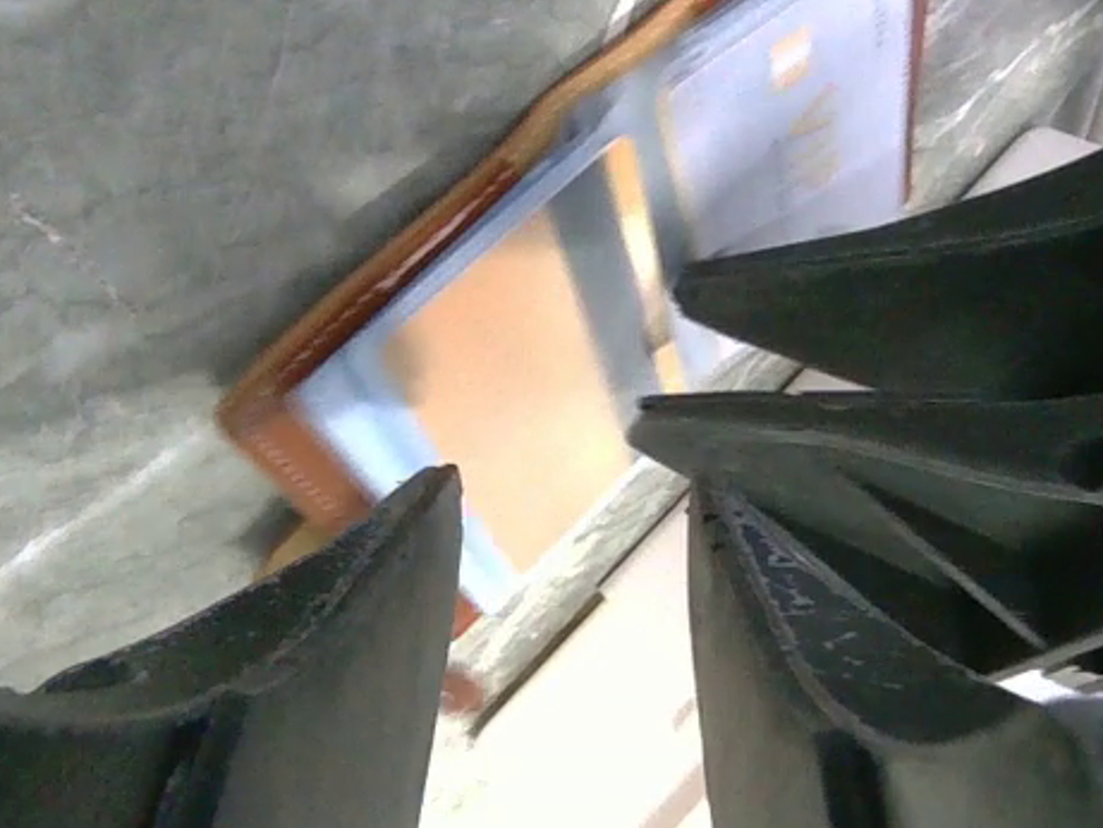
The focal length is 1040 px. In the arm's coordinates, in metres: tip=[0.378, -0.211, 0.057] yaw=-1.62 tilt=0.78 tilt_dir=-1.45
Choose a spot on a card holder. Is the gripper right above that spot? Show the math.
Card holder: pixel (592, 113)
Where the gripper would land: (425, 365)
Gap right in the image ~ 0.041 m
Gap up in the image ~ 0.028 m
Image right, in the arm's axes = (cos(yaw), sin(yaw)) = (cos(-1.62), sin(-1.62)) = (-0.049, -0.999)
Image up, in the arm's axes = (-sin(yaw), cos(yaw)) = (0.999, -0.049)
Move = gap right * image right + gap up * image up = 0.041 * (-0.049, -0.999) + 0.028 * (0.999, -0.049) = (0.026, -0.042) m
Target = tip + move = (0.378, -0.211) + (0.026, -0.042) = (0.404, -0.253) m
Distance to move = sqrt(0.026**2 + (-0.042)**2) = 0.049 m
Lined up (within 0.02 m)? 0.049 >= 0.02, so no
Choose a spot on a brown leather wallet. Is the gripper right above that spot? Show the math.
Brown leather wallet: pixel (276, 436)
Where the gripper would land: (425, 365)
Gap right in the image ~ -0.025 m
Gap up in the image ~ -0.003 m
Image right, in the arm's axes = (cos(yaw), sin(yaw)) = (cos(-1.62), sin(-1.62)) = (-0.049, -0.999)
Image up, in the arm's axes = (-sin(yaw), cos(yaw)) = (0.999, -0.049)
Move = gap right * image right + gap up * image up = -0.025 * (-0.049, -0.999) + (-0.003) * (0.999, -0.049) = (-0.002, 0.025) m
Target = tip + move = (0.378, -0.211) + (-0.002, 0.025) = (0.376, -0.186) m
Distance to move = sqrt((-0.002)**2 + 0.025**2) = 0.025 m
Lined up (within 0.02 m)? 0.025 >= 0.02, so no
